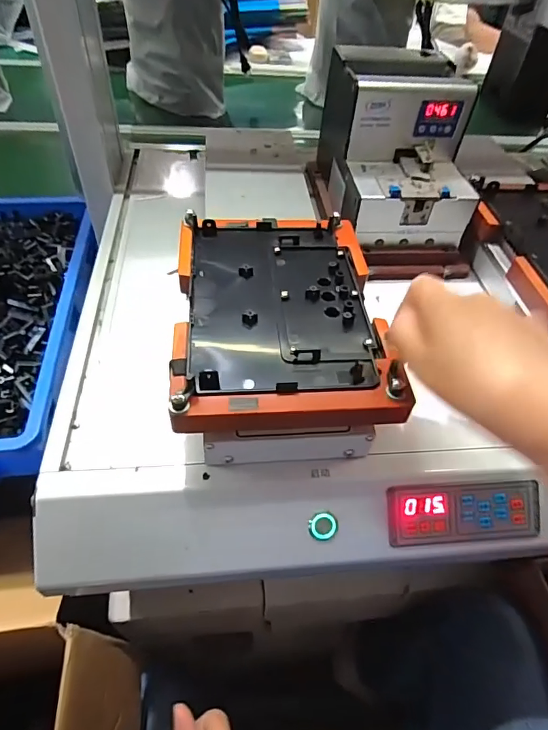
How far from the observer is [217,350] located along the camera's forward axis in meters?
0.315

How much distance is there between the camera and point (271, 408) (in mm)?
287

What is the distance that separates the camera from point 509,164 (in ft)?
2.027

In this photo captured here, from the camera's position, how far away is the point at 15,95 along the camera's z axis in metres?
1.120

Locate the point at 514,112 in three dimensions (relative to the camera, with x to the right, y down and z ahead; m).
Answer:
(0.652, -0.685, 1.211)

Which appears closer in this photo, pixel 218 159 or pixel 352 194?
pixel 352 194

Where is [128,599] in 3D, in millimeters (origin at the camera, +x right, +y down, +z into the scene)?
(-189, 305, 582)

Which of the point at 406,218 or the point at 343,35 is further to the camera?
the point at 343,35

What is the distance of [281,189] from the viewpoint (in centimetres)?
52.8

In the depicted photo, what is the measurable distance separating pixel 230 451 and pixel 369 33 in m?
1.116

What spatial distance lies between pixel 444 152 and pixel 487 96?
3.477 ft

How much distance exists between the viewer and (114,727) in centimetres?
47.3

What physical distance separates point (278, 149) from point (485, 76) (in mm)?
1124

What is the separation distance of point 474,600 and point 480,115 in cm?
133.8

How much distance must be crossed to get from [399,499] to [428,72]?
45.7 cm

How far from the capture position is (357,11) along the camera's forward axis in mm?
1013

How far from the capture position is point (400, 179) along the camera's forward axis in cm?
45.4

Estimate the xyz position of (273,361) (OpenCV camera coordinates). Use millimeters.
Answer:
(0, -2, 315)

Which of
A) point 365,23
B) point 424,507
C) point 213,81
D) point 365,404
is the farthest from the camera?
point 213,81

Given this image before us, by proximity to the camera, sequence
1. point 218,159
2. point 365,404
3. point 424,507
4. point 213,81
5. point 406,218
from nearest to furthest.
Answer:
point 365,404
point 424,507
point 406,218
point 218,159
point 213,81

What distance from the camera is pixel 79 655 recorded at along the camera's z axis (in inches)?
16.93

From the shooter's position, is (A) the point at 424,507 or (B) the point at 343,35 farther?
(B) the point at 343,35

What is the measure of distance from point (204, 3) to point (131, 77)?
0.915ft
